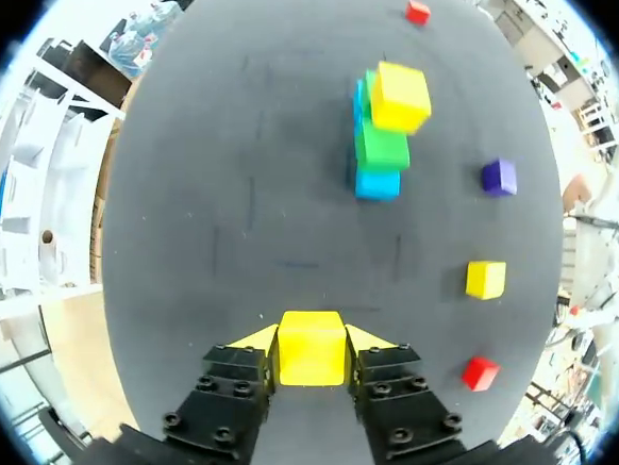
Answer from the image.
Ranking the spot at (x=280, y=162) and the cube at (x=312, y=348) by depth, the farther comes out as the spot at (x=280, y=162).
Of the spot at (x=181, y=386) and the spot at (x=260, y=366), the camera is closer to the spot at (x=260, y=366).
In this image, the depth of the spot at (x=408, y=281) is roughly 19 cm.
